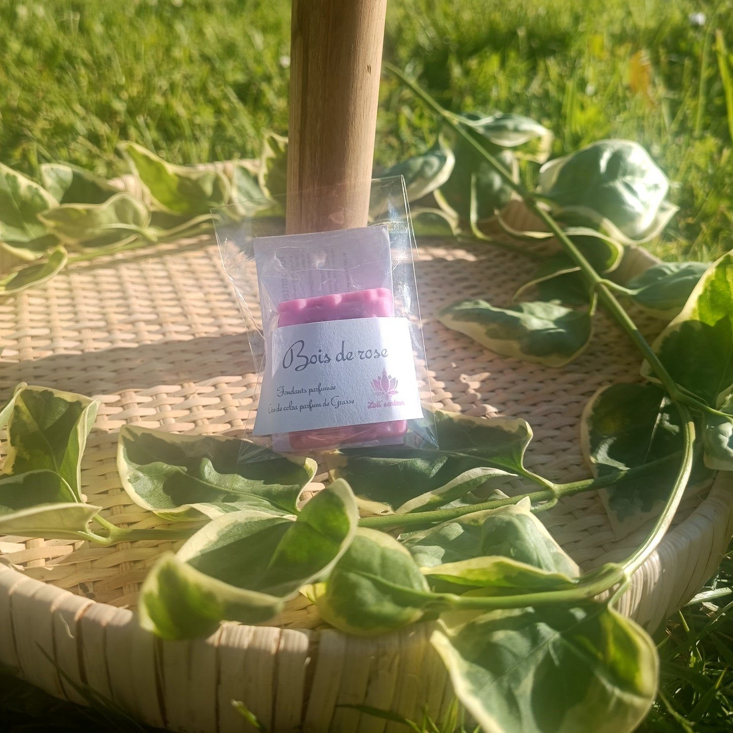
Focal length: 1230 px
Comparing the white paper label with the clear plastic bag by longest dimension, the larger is the clear plastic bag.
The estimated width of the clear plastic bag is 56 millimeters.
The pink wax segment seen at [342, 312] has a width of 37 millimeters.
